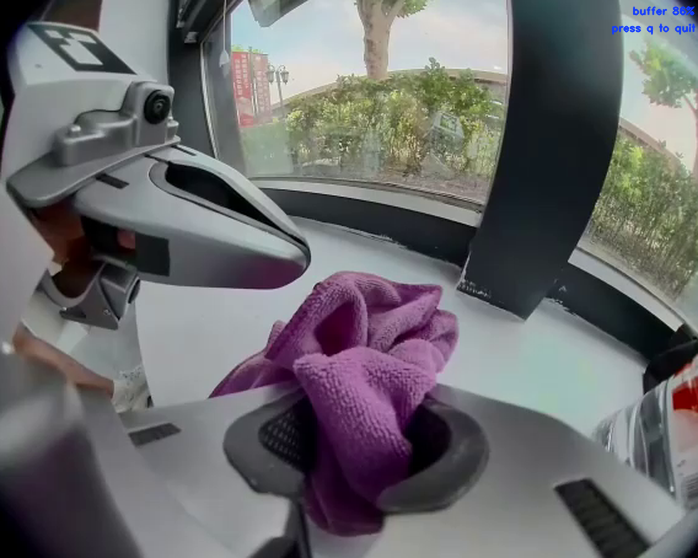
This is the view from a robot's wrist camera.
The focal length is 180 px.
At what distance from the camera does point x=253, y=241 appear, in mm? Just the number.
71
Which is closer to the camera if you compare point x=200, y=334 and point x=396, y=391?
point x=396, y=391
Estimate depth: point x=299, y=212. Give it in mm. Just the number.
319
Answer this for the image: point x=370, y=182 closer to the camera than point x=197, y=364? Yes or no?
No.
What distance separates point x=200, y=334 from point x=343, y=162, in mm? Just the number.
341
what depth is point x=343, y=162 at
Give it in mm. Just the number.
312
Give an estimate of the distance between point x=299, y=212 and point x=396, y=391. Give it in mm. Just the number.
323
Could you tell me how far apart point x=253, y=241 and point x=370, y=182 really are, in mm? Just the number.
281
